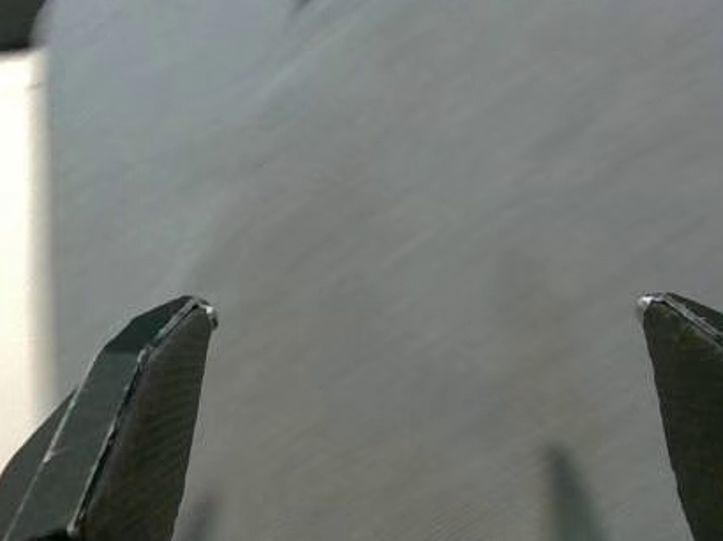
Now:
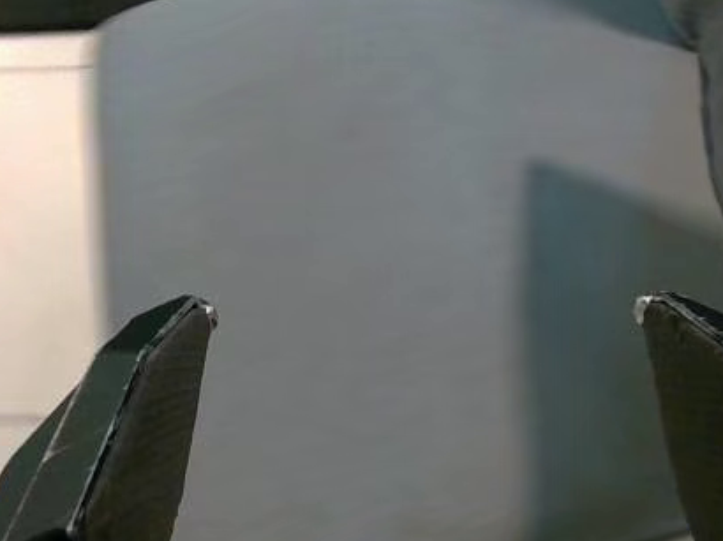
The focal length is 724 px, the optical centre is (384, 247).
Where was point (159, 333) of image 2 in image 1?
on the gripper
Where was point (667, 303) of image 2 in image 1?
on the gripper
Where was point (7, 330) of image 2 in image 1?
out of view
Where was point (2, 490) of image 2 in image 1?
on the gripper
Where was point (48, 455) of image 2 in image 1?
on the gripper
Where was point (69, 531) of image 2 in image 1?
on the gripper
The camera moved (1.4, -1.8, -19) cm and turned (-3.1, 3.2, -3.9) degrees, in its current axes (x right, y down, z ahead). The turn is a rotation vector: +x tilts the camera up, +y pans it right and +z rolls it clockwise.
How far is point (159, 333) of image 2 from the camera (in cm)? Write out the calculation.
Same point in image 1: it moves with the camera, so can't triangulate
Depth: about 8.4 cm
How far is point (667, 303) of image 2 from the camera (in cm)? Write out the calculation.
Same point in image 1: it moves with the camera, so can't triangulate
Depth: about 10.8 cm
